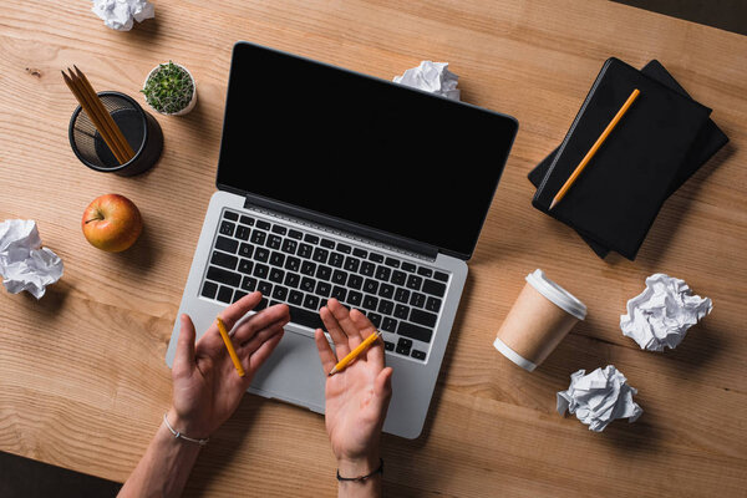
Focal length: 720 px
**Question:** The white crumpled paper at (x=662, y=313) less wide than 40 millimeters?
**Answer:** No

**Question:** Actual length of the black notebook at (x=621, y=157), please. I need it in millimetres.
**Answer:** 199 millimeters

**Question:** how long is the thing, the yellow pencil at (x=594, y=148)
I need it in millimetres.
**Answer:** 172 millimeters

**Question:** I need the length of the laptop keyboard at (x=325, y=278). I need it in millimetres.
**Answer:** 277 millimeters

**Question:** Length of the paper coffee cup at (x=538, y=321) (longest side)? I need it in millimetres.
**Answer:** 101 millimeters

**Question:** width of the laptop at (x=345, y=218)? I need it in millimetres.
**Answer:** 329 millimeters

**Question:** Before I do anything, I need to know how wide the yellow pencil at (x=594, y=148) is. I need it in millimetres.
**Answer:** 7 millimeters

